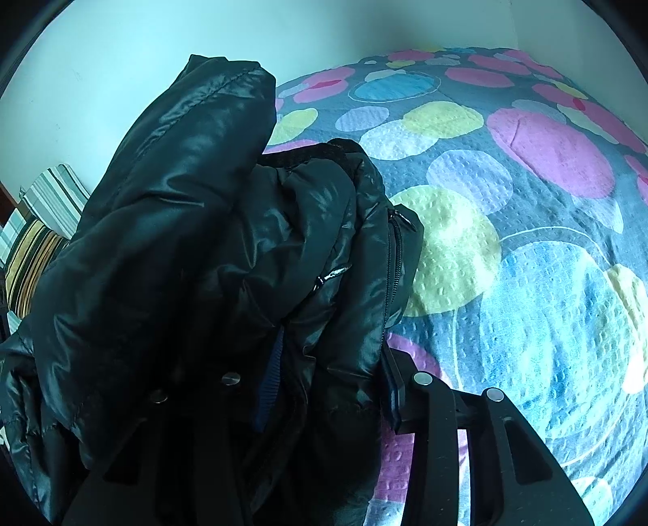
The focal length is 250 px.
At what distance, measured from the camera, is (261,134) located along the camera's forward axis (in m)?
0.10

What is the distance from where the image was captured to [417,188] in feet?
0.59

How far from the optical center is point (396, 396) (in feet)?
0.23

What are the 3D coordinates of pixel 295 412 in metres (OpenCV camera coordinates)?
(-0.011, 0.050, 0.077)

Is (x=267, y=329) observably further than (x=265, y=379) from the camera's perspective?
Yes

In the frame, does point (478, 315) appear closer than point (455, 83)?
Yes

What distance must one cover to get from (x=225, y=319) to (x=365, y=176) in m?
0.10

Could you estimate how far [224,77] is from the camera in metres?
0.08

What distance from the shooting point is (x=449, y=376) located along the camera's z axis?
0.10m

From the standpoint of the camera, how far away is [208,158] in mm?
75

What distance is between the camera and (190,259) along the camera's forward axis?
3.02 inches

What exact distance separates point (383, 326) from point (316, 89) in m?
0.52

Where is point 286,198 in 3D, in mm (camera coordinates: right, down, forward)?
(-18, -32, 107)

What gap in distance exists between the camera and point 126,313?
0.06 metres

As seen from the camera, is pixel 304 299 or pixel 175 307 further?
pixel 304 299

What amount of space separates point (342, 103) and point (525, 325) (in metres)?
0.39

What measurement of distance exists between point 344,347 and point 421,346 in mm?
47

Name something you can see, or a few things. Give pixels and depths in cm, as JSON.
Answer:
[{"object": "zipper", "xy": [396, 255], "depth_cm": 11.4}]
